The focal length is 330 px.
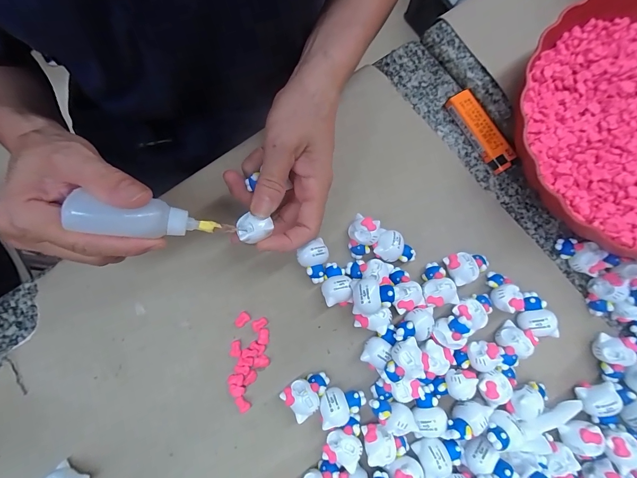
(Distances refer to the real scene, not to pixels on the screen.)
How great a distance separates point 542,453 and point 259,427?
203 millimetres

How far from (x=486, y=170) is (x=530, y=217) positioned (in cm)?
5.6

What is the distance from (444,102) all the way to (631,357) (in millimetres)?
253

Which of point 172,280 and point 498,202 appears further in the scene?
point 498,202

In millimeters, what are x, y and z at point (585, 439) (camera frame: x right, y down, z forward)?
(189, 142, 241)

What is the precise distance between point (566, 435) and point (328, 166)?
264 millimetres

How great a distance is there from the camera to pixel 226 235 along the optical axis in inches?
10.68

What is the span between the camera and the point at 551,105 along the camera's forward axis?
0.28 meters

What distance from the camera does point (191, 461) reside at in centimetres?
24.6

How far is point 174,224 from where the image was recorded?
200 millimetres

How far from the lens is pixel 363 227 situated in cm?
26.2

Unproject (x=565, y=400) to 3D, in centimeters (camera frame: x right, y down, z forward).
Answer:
(18.4, 12.1, 25.3)

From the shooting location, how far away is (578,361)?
273 mm

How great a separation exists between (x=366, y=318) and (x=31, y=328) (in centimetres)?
26.4

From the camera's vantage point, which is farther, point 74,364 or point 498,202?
point 498,202

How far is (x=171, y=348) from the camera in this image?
259 millimetres

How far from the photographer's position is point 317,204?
9.36 inches

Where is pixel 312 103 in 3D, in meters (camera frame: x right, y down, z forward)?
(-0.005, -0.093, 0.223)

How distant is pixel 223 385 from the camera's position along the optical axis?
0.26 metres

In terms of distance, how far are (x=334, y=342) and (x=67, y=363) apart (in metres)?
0.21

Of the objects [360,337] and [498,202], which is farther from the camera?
[498,202]
